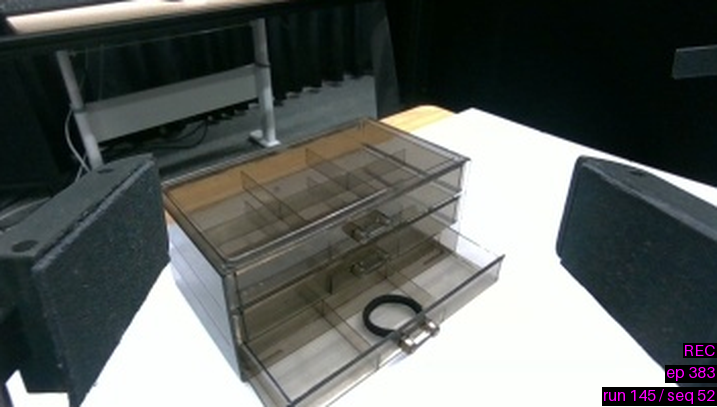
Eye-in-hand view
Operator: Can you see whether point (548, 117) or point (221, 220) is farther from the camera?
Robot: Point (548, 117).
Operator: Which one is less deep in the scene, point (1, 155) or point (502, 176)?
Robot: Point (502, 176).
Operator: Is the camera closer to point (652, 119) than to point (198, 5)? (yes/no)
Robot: Yes.
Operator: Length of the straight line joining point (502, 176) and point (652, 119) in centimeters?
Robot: Approx. 34.1 cm.
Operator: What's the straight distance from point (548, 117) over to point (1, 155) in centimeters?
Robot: Approx. 175.5 cm.
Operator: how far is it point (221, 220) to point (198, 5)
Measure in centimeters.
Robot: Approx. 104.5 cm.
